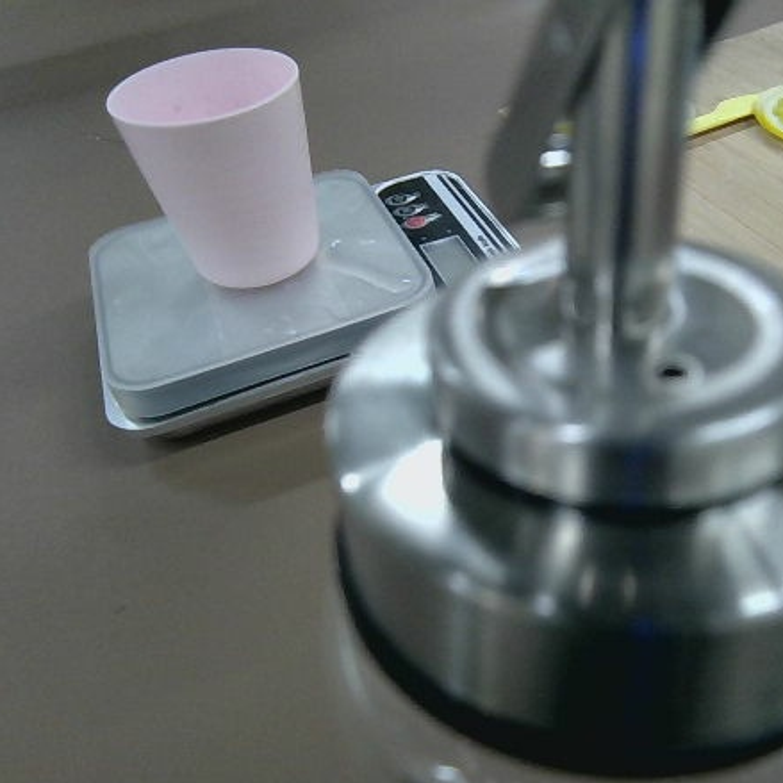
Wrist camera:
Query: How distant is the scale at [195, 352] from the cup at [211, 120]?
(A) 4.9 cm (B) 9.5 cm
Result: B
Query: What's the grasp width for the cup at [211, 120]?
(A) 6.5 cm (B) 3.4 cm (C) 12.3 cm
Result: A
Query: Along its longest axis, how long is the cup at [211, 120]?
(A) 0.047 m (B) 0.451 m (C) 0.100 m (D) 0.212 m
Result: C
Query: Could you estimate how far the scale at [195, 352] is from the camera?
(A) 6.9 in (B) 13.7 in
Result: B
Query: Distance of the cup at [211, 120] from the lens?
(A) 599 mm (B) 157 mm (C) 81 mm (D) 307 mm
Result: D
